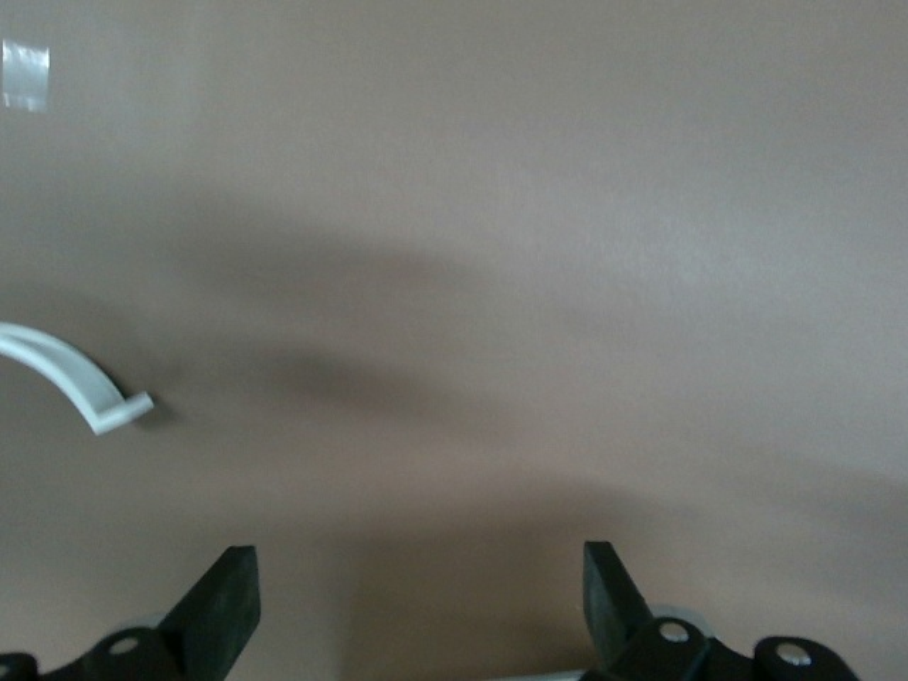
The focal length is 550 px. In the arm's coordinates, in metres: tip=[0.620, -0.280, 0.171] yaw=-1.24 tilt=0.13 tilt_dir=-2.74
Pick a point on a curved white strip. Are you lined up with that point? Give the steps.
Curved white strip: pixel (36, 348)
Spot straight below the gripper: (439, 386)
Offset right in the picture ≈ -0.240 m
Offset up in the picture ≈ 0.030 m
Picture right, in the arm's axes = (cos(yaw), sin(yaw)) = (cos(-1.24), sin(-1.24)) = (0.325, -0.946)
Picture up, in the arm's axes = (-sin(yaw), cos(yaw)) = (0.946, 0.325)
Move = offset right * picture right + offset up * picture up = -0.240 * (0.325, -0.946) + 0.030 * (0.946, 0.325) = (-0.050, 0.237) m
Goal = tip + move = (0.620, -0.280) + (-0.050, 0.237) = (0.570, -0.043) m
Length of the move = sqrt((-0.050)^2 + 0.237^2) = 0.242 m
Lined up (within 0.02 m)? 0.242 >= 0.02, so no
